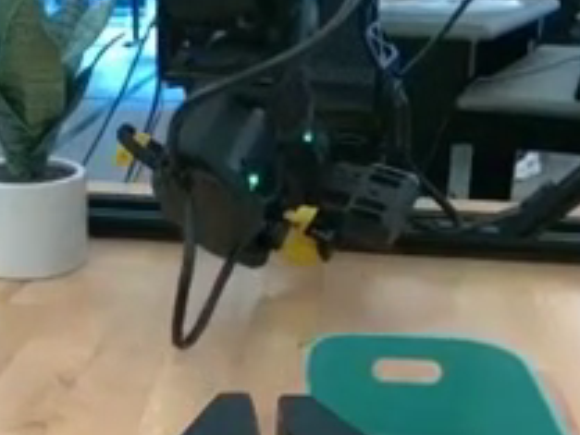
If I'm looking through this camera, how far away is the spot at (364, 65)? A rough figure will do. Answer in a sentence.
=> The z-distance from the camera to the spot at (364, 65) is 70 cm.
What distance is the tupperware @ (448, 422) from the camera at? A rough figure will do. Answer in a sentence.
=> From the viewpoint of this photo, the tupperware @ (448, 422) is 46 cm away.
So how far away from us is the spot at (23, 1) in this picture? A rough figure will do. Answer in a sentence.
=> The spot at (23, 1) has a depth from the camera of 61 cm.
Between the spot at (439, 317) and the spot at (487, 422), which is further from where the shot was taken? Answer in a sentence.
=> Of the spot at (487, 422) and the spot at (439, 317), the more remote from the camera is the spot at (439, 317).
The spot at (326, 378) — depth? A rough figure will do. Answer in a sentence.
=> The camera is separated from the spot at (326, 378) by 45 cm.
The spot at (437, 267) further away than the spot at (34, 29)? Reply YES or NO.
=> YES
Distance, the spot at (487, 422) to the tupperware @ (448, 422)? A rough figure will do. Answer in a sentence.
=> A string stretched from the spot at (487, 422) to the tupperware @ (448, 422) would measure 2 cm.
